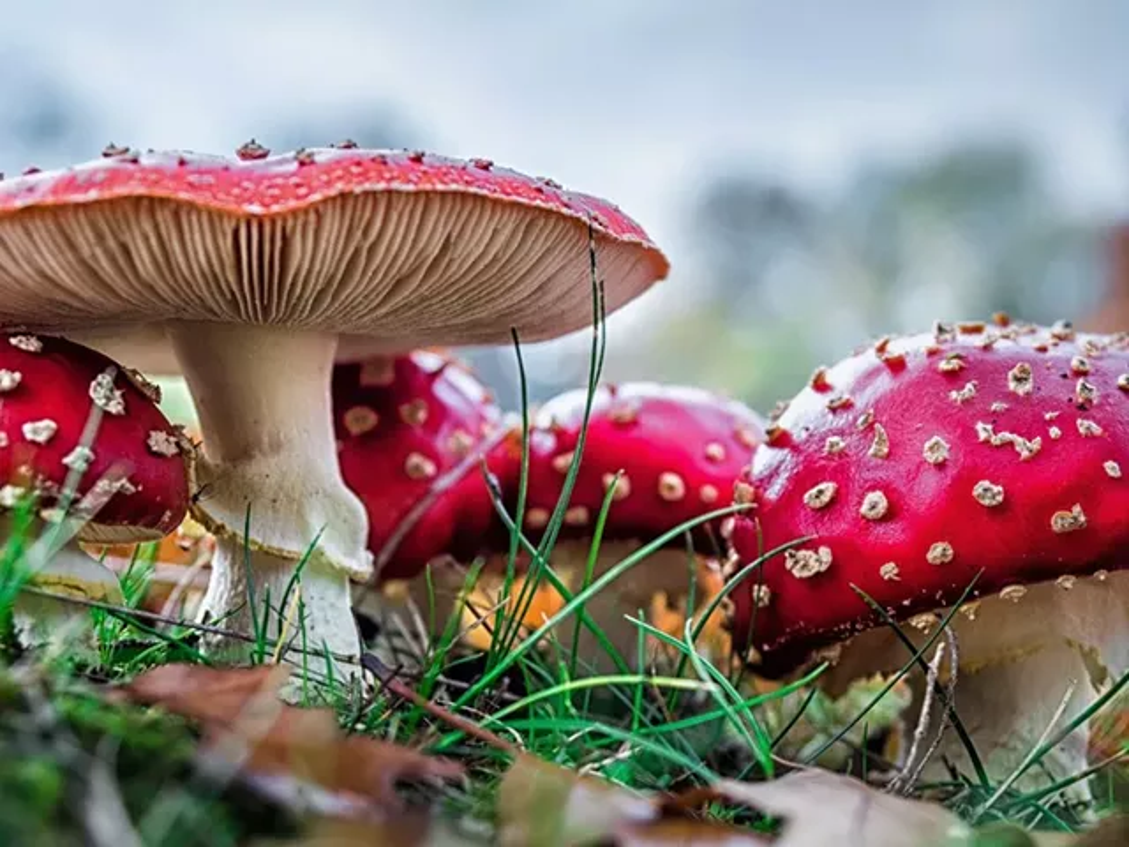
Q: the fly agaric mushroom at pixel (648, 486), width
(in centimetres) Roughly is fine. Format: JSON
A: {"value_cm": 7}
Q: Would a 16cm slot accommodate the partially buried mushroom at pixel (951, 521) widthwise? Format: JSON
A: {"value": true}
Q: To pick up the mushroom stem at pixel (274, 486), how wide is it across, in centimetres? Roughly is fine. Format: JSON
A: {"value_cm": 3}
